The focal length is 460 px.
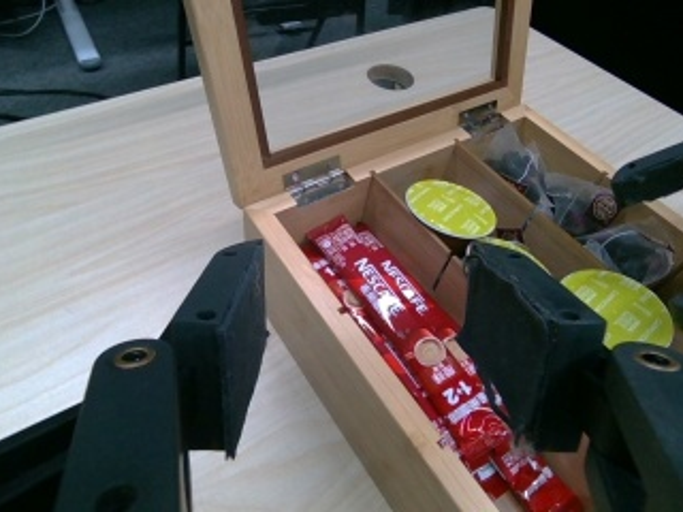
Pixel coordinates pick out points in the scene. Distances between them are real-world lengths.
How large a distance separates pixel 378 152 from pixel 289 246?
3.66 inches

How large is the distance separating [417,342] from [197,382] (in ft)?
0.54

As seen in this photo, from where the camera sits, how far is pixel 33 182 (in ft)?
1.10

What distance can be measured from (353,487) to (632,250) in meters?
0.21

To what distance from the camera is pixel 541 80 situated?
520 mm

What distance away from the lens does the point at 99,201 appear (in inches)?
13.08

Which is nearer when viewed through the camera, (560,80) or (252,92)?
(252,92)

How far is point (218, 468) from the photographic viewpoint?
23.3cm

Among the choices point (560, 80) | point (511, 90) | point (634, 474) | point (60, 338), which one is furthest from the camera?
point (560, 80)

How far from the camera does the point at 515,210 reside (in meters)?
0.28

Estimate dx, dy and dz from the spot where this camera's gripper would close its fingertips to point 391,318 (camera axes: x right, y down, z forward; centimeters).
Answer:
(1.9, 2.4, 12.2)

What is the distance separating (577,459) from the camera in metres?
0.22

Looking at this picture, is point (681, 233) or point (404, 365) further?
point (681, 233)

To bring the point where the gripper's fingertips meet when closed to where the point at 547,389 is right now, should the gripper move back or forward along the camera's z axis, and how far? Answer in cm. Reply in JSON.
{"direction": "back", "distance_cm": 3.7}

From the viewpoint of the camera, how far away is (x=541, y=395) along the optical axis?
7.7 cm

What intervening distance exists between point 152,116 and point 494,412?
359 mm

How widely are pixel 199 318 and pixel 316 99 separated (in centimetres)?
21.0

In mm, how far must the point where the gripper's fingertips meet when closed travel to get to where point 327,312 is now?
101

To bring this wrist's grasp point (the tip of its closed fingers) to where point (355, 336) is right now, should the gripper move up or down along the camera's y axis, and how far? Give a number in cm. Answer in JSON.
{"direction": "down", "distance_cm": 2.8}

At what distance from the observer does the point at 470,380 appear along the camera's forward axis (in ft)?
0.72

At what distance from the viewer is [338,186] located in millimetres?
268

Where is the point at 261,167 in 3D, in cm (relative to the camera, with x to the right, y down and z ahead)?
(-4.3, -4.7, 24.5)

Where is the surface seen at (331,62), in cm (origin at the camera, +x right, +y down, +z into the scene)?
(-0.6, -10.9, 26.1)

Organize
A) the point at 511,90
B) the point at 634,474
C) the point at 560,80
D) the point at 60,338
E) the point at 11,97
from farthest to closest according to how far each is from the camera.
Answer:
the point at 11,97, the point at 560,80, the point at 511,90, the point at 60,338, the point at 634,474

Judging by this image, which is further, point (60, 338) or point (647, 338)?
point (60, 338)

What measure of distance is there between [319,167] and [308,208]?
0.03 meters

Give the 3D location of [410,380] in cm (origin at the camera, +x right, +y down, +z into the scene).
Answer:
(3.3, 6.0, 22.3)
